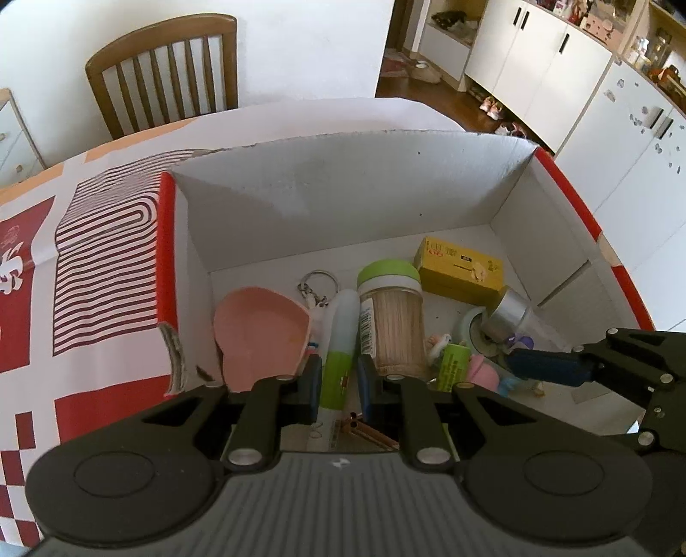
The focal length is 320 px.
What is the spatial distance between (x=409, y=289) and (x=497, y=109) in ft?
7.626

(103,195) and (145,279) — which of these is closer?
(145,279)

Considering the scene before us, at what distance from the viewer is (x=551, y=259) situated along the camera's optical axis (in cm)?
23.1

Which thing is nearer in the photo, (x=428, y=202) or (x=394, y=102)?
(x=428, y=202)

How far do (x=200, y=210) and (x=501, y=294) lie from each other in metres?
0.206

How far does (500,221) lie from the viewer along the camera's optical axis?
0.286 metres

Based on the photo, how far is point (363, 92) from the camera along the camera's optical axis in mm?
1093

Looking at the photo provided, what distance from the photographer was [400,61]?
2.200 metres

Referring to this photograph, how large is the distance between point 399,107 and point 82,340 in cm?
46.3

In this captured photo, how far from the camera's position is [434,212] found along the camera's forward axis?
0.265 meters

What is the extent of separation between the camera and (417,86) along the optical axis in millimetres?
2070

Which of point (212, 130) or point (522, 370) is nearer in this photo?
point (522, 370)

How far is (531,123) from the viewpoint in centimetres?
159.9

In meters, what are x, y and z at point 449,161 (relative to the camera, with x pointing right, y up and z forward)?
(0.081, 0.092, 0.217)

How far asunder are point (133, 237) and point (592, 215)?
0.379 meters

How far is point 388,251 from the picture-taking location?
0.888ft

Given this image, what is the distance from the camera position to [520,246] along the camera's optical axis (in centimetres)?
26.6

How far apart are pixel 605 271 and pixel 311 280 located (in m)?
0.229

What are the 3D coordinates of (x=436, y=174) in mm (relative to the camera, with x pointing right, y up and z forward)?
(73, 84, 226)

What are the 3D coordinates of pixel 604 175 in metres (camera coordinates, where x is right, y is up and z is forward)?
(1.455, 0.605, 1.237)

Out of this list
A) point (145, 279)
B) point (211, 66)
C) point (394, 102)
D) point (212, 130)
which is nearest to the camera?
point (145, 279)

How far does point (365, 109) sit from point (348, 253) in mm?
242

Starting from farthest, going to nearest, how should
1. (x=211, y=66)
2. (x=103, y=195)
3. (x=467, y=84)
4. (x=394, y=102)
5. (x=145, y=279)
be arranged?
1. (x=467, y=84)
2. (x=211, y=66)
3. (x=394, y=102)
4. (x=103, y=195)
5. (x=145, y=279)
